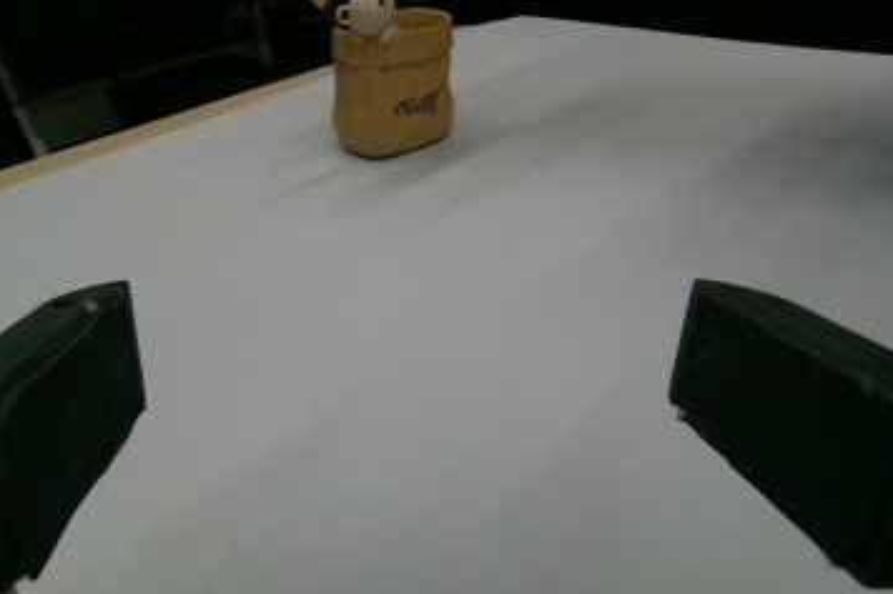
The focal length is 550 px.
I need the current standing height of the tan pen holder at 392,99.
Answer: I'd say 0.077 meters.
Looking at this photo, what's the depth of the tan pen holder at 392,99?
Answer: That's 0.343 meters.
